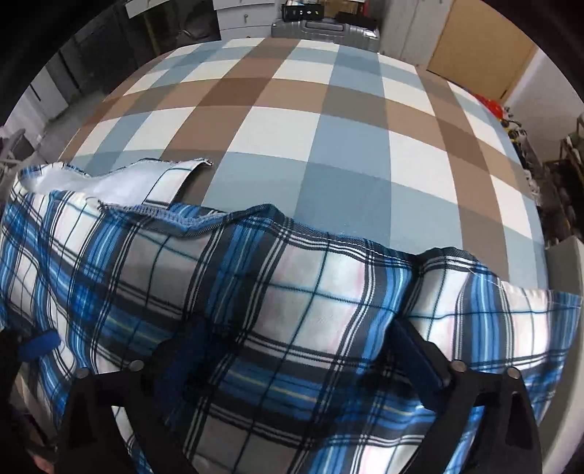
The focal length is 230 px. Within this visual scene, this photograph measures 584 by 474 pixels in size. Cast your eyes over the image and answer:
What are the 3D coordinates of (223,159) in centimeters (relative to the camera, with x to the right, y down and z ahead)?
(-5.5, -6.9, 15.2)

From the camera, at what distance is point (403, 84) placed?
7.69 inches

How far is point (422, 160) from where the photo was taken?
6.14 inches

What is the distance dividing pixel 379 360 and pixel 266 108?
20.8cm

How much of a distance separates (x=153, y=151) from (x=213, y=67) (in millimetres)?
155

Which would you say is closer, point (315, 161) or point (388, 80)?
point (315, 161)

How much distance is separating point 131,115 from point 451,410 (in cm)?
35.1

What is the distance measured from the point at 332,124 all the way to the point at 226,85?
130 millimetres

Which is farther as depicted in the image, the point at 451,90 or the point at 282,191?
the point at 451,90

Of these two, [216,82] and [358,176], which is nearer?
[358,176]

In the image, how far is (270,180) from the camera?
0.480ft

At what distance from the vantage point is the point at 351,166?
15.1 cm

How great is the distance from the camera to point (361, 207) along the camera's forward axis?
5.58 inches

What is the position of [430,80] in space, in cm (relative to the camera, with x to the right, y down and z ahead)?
(19.1, -24.8, 21.1)

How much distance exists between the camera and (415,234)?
0.14 meters

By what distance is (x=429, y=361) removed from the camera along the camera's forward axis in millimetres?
67

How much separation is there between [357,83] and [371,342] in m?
0.24

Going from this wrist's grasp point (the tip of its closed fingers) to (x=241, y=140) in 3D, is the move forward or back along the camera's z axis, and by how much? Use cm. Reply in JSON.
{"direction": "forward", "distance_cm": 2.9}

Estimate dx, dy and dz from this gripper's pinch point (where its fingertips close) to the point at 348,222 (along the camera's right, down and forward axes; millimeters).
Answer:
(31, -55, 9)

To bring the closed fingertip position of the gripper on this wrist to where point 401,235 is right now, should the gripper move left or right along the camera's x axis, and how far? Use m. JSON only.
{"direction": "right", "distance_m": 0.067}

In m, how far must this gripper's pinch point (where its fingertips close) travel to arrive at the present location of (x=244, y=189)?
0.09

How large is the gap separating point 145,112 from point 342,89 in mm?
220

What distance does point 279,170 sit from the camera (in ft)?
0.49

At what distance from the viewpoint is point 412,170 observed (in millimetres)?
153

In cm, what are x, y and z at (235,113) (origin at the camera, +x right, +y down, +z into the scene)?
(-5.6, -12.5, 16.9)

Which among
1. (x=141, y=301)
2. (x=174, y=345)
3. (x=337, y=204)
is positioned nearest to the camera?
(x=174, y=345)

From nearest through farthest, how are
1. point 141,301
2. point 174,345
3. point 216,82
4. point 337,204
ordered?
point 174,345
point 141,301
point 337,204
point 216,82
